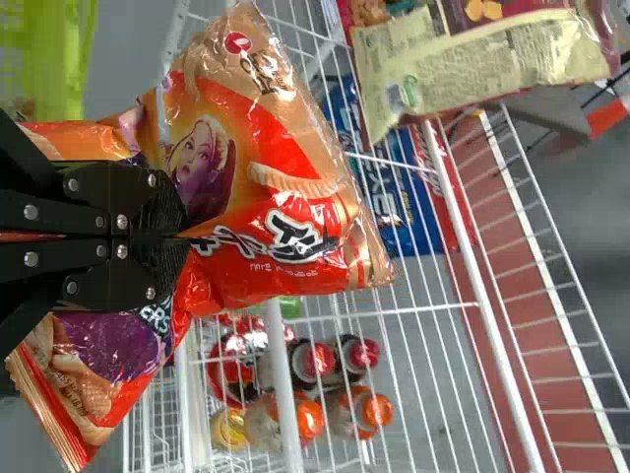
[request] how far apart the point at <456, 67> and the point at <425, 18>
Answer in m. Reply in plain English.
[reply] The point at <456, 67> and the point at <425, 18> sit about 0.062 metres from each other.
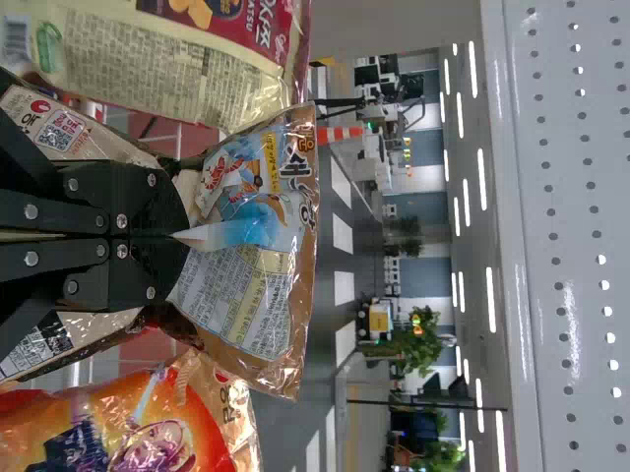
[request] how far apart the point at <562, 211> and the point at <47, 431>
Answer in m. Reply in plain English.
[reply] The point at <562, 211> and the point at <47, 431> sit about 0.339 metres from each other.
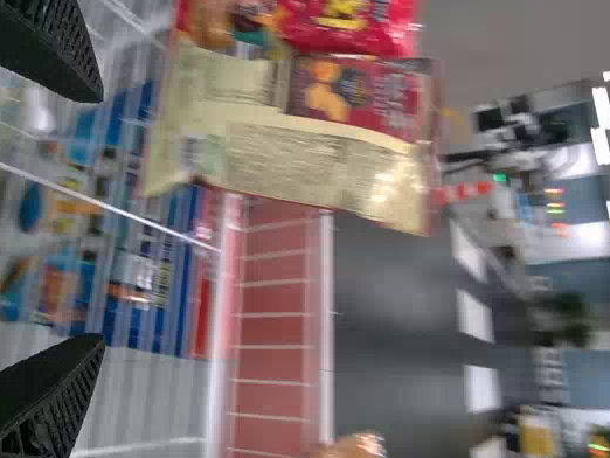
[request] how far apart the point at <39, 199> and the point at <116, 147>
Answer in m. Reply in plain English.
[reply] The point at <39, 199> and the point at <116, 147> sit about 0.092 metres from each other.
